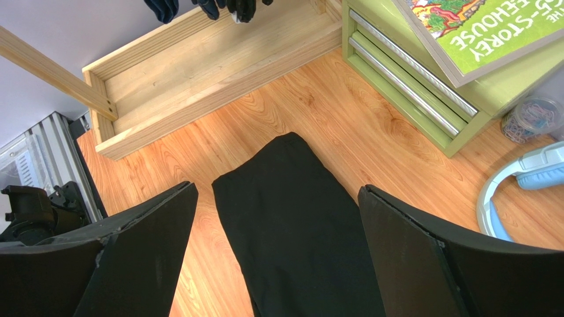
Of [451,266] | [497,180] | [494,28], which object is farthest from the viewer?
[497,180]

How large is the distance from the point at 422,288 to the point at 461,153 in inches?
18.40

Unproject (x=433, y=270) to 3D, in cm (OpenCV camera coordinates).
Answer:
(4.3, 3.1, 7.8)

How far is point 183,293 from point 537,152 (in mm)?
579

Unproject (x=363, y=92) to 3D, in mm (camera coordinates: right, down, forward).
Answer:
(164, -126, 545)

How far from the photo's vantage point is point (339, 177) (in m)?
0.50

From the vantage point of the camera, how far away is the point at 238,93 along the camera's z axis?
1.930 feet

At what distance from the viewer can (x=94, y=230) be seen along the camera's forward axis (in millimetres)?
86

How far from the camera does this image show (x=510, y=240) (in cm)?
38.8

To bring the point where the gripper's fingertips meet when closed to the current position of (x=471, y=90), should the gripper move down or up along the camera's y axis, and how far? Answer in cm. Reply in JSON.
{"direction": "up", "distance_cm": 9.6}

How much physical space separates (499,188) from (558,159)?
92mm

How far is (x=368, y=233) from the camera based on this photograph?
135 millimetres

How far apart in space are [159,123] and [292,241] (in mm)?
350

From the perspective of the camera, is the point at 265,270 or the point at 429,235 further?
the point at 265,270

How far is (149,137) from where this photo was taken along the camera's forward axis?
0.58m

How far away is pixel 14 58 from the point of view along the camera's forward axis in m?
0.44

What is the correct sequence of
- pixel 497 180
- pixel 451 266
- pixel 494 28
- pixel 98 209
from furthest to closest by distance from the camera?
pixel 98 209, pixel 497 180, pixel 494 28, pixel 451 266

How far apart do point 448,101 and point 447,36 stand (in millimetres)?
122

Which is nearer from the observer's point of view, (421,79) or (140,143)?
(421,79)

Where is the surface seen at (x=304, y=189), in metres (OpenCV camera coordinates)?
(0.044, 0.052, 0.468)

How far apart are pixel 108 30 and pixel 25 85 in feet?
0.70

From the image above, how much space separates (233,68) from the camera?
621 mm

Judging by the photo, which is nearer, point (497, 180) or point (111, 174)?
point (497, 180)

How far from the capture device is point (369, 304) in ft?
1.34

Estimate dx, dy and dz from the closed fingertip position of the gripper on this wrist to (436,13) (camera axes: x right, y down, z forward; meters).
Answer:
(0.182, -0.182, 0.171)

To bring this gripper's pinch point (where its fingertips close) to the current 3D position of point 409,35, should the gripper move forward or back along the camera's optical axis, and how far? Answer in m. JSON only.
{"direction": "forward", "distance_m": 0.209}

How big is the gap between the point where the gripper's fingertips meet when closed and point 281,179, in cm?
32.8
